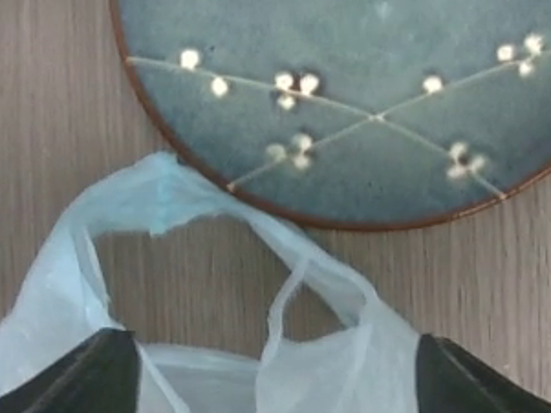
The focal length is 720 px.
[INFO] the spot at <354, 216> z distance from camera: 27 cm
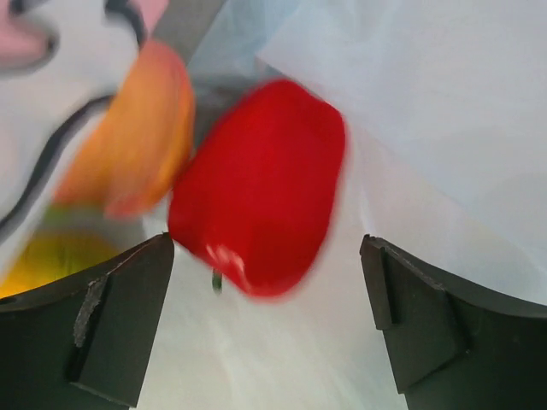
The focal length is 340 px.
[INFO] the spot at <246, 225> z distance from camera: 14 cm
